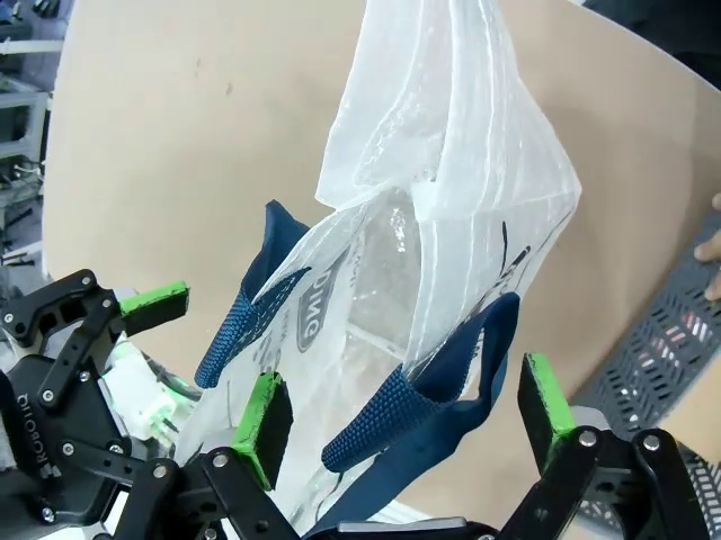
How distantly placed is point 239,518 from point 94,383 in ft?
0.393

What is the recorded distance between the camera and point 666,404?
0.233 metres

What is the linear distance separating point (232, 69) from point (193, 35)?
8.8cm

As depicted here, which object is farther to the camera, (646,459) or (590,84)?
(590,84)

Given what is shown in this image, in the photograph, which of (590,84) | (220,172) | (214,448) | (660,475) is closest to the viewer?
(660,475)

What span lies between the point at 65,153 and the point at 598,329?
31.80 inches

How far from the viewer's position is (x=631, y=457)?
0.280ft

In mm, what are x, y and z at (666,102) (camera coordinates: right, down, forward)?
(272, -157, 259)

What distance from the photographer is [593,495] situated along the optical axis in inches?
3.54

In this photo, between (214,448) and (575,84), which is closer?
(214,448)

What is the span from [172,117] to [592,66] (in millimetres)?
469

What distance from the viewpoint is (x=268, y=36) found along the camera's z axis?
1.256 ft

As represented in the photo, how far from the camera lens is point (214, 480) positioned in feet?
0.289

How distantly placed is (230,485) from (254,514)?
12mm

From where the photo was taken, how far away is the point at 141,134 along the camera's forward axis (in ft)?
1.584

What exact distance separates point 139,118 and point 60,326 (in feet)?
1.371

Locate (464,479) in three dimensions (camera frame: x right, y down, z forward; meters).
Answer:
(0.129, 0.231, 0.433)

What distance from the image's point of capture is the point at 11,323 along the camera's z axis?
0.491 feet

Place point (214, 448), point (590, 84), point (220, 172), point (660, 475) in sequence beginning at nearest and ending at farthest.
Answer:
point (660, 475) < point (214, 448) < point (590, 84) < point (220, 172)

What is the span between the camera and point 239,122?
42.4 cm

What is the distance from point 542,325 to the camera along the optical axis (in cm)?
35.8

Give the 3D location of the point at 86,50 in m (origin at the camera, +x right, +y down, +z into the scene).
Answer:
(-0.441, -0.383, 0.494)

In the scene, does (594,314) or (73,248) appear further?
(73,248)
